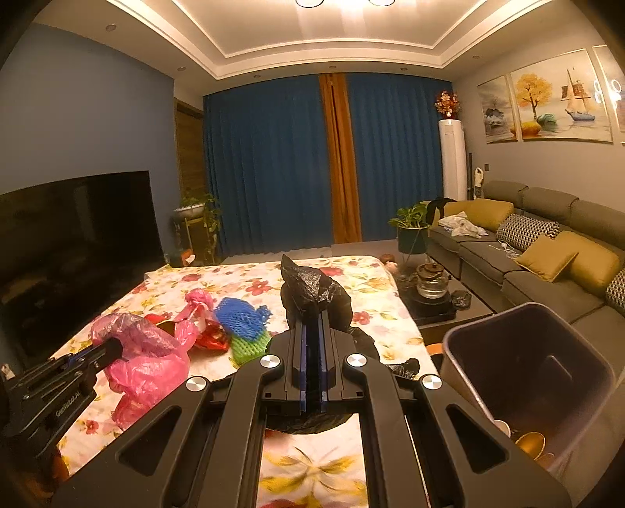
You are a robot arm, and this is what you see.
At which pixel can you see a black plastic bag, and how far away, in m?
(313, 291), 0.1 m
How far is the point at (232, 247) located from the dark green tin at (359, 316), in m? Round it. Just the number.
not in this picture
